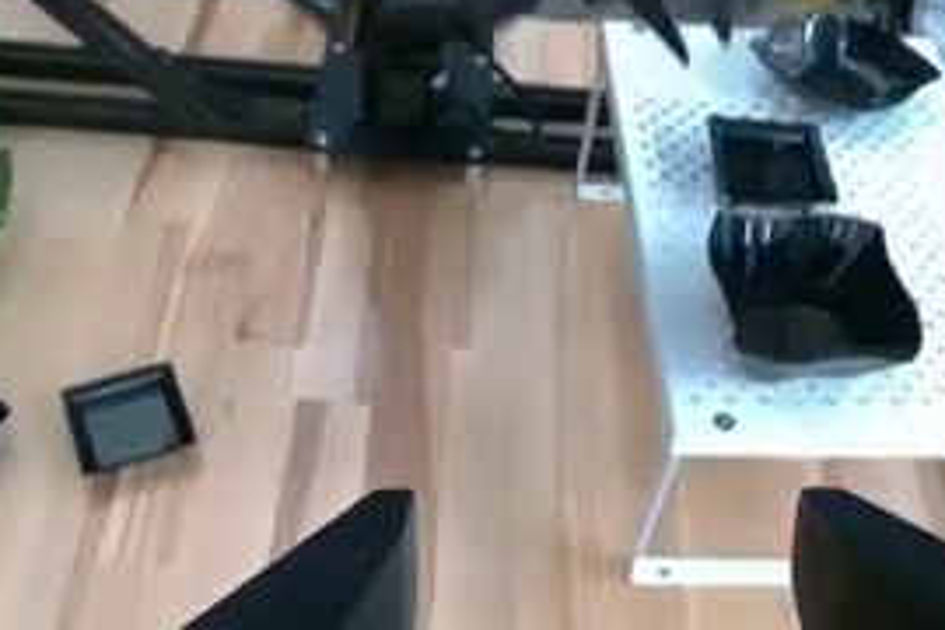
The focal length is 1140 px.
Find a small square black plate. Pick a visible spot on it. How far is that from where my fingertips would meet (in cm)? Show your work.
Where the fingertips would meet: pixel (625, 527), depth ≈ 10.9 cm
Small square black plate: pixel (768, 159), depth ≈ 61.1 cm
Ahead = object depth − fingertip depth = 61.1 − 10.9 = 50.2 cm
Right of the fingertips ≈ 12.6 cm
Down from the fingertips ≈ -11.3 cm
Total distance = √(ahead² + right² + down²) = √(50.2² + 12.6² + (-11.3)²) = 53.0 cm
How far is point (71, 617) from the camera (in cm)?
56.5
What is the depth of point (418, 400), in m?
0.676
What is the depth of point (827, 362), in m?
0.494
